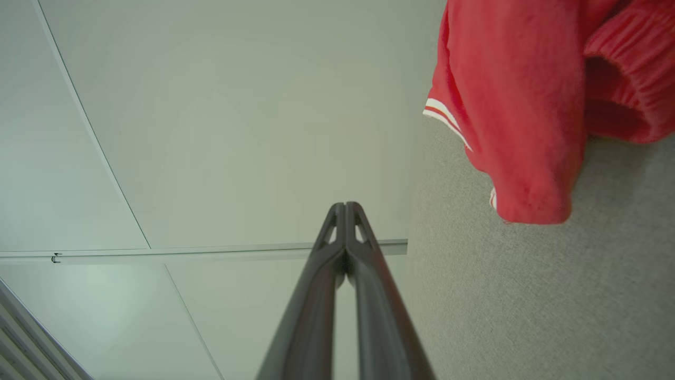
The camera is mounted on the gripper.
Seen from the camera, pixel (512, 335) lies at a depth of 187 millimetres.
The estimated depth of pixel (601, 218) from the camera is 121 millimetres.
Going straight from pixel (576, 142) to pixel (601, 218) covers 56 millimetres.
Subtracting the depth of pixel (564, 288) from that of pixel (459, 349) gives 118 millimetres.
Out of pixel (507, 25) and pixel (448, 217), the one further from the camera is pixel (448, 217).
